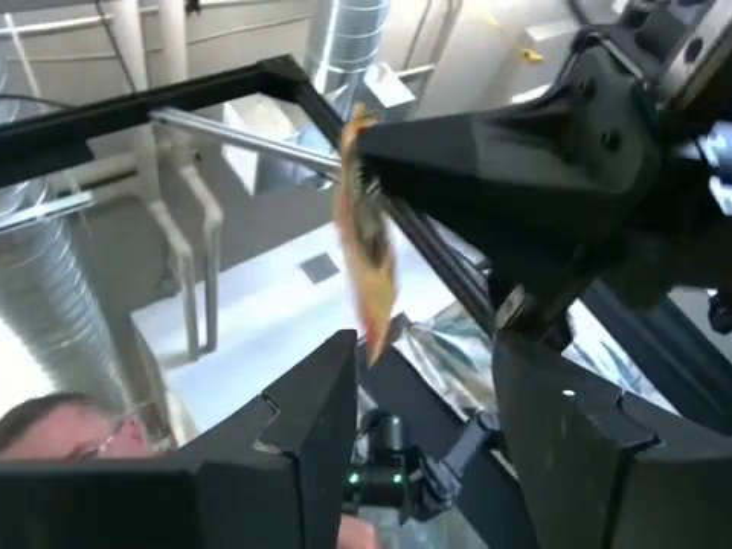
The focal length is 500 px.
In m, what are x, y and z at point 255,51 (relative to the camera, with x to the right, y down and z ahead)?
(-0.591, -1.201, 2.671)

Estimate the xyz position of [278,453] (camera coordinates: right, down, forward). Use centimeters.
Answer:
(-1.0, 2.1, 5.8)

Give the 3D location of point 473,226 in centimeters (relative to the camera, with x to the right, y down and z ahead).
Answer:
(3.3, -1.5, 15.1)

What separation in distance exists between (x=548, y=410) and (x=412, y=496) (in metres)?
0.25

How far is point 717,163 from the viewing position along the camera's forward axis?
129 millimetres

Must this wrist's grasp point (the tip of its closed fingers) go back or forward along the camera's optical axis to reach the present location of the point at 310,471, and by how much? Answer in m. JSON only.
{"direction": "back", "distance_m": 0.045}

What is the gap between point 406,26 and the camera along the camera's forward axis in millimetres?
3056

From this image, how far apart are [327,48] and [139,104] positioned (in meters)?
1.64

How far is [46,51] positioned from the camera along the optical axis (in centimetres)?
208.3

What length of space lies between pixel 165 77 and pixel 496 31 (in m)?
2.12

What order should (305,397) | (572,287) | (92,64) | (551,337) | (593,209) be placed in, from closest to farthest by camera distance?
(305,397), (593,209), (572,287), (551,337), (92,64)

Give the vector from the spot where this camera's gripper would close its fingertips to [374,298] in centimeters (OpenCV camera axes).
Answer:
(-1.3, -1.1, 3.9)

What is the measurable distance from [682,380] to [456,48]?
259.1 cm

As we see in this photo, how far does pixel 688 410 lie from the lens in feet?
9.59

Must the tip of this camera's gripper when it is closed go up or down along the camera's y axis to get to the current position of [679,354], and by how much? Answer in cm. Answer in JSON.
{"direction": "down", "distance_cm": 49.0}

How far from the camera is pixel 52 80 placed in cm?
216.7

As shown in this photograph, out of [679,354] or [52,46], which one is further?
[679,354]

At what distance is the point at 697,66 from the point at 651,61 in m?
0.06

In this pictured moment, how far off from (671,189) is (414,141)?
0.07 meters

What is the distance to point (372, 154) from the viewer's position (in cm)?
14.4

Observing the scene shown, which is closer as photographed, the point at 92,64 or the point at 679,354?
the point at 92,64

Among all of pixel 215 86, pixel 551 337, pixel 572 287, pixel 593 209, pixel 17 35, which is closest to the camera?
pixel 593 209

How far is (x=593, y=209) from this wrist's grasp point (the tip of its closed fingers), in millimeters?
62

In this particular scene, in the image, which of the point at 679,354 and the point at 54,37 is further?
the point at 679,354

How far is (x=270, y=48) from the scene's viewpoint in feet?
8.93

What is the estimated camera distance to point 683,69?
0.12m

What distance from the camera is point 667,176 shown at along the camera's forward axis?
0.422ft
